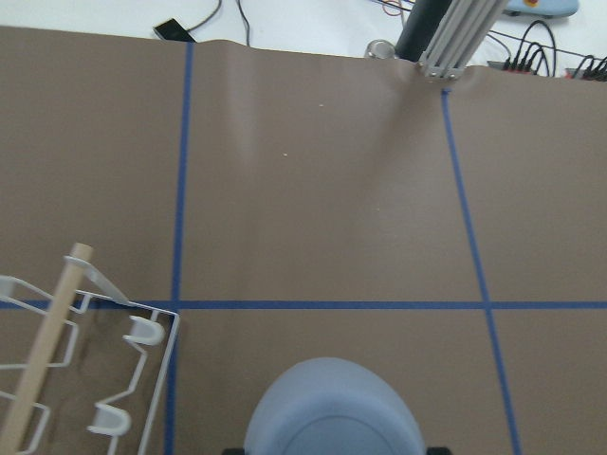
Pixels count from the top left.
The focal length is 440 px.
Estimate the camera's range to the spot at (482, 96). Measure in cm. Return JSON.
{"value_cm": 71.7}
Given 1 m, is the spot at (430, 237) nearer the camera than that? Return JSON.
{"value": true}
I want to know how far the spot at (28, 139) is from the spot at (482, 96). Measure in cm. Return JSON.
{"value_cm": 67.4}
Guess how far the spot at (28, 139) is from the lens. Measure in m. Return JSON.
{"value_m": 0.576}
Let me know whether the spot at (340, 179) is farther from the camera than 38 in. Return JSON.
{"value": false}
